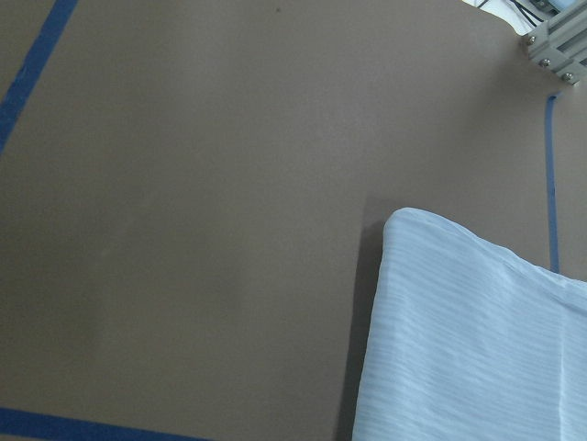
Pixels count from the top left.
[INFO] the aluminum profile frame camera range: 39.6 centimetres
